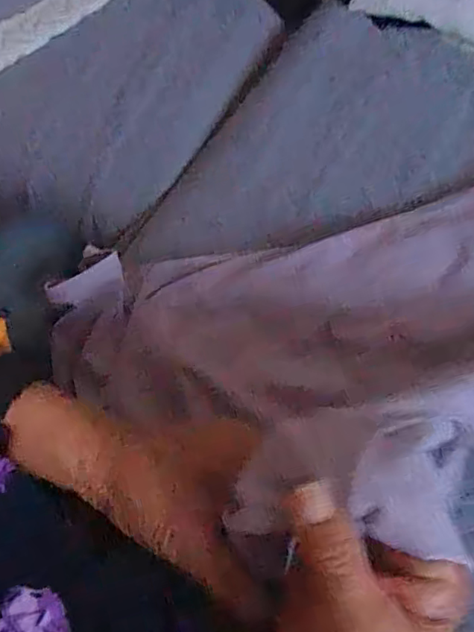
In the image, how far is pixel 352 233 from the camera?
51.3 cm

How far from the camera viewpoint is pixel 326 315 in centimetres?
47.6

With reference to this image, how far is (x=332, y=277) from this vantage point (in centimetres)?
48.6

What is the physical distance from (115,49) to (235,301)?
332mm

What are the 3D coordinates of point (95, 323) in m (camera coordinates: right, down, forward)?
(-0.117, 0.006, 0.457)

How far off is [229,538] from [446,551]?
0.102 metres

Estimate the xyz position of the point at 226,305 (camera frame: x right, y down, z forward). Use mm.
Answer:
(-13, -7, 476)

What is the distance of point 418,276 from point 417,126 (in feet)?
0.691

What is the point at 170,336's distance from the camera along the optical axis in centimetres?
46.3

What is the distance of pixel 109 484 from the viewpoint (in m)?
0.283

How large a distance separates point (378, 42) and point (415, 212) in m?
0.230

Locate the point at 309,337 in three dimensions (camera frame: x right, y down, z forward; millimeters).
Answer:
(53, 19, 472)

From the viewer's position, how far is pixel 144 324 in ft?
1.524

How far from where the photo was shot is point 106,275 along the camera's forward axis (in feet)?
1.420

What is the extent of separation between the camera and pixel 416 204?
1.808 ft

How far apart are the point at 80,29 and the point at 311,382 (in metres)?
0.473

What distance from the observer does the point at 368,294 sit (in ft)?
1.582

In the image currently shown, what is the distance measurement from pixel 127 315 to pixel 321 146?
0.253 metres
